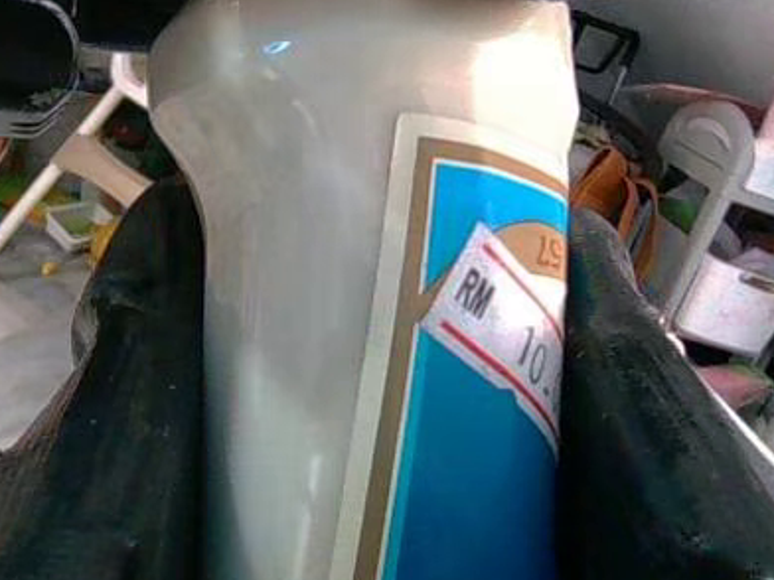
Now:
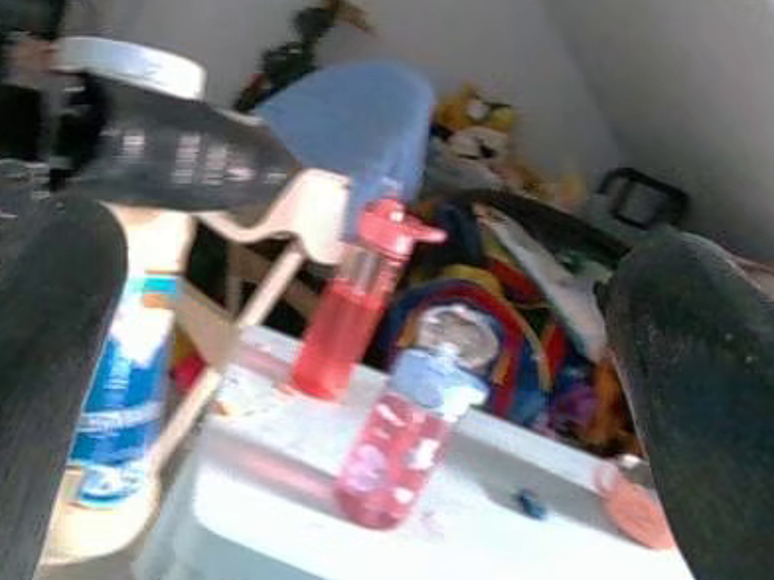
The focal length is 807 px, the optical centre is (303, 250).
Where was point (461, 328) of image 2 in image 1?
hidden
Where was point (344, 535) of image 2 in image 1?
hidden
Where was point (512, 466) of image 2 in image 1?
hidden
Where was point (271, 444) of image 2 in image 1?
hidden
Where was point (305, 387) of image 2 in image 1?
hidden
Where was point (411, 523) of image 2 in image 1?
hidden
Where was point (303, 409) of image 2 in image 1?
hidden
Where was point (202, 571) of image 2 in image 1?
hidden
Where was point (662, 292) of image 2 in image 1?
on the gripper
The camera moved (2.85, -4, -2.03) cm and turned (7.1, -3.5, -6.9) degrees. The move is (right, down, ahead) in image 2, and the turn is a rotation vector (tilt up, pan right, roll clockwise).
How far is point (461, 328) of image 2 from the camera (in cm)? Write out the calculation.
In image 1: hidden, so can't triangulate
Depth by eye: about 83.7 cm
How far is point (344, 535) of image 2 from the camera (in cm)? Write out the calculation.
In image 1: hidden, so can't triangulate
Depth by eye: about 76.6 cm
